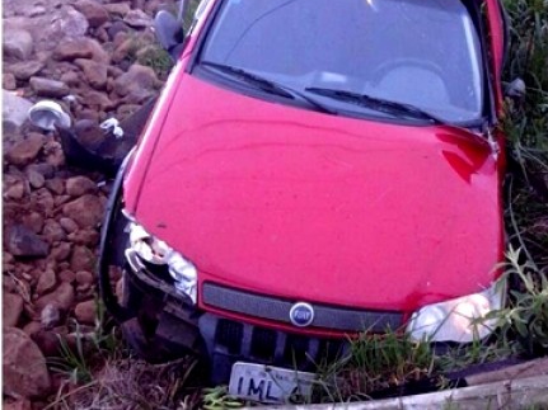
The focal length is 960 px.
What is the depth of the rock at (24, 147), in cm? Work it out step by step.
Edge pixels: (9, 162), (45, 136)
Real span ~ 22.2 cm
Span in pixels = sqrt((45 - 9)**2 + (162 - 136)**2) = 44 px
Depth = focal length * real span / span in pixels = 960 * 22.2 / 44 = 484.4 cm
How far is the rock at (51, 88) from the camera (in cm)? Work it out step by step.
Edge pixels: (29, 85), (69, 91)
Real span ~ 23.3 cm
Span in pixels = sqrt((69 - 29)**2 + (91 - 85)**2) = 40 px
Depth = focal length * real span / span in pixels = 960 * 23.3 / 40 = 559.2 cm
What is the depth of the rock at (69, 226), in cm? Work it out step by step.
Edge pixels: (61, 217), (75, 231)
Real span ~ 9.3 cm
Span in pixels = sqrt((75 - 61)**2 + (231 - 217)**2) = 20 px
Depth = focal length * real span / span in pixels = 960 * 9.3 / 20 = 446.4 cm
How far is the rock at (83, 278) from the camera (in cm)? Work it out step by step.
Edge pixels: (75, 278), (93, 278)
Real span ~ 8.3 cm
Span in pixels = 93 - 75 = 18 px
Depth = focal length * real span / span in pixels = 960 * 8.3 / 18 = 442.7 cm
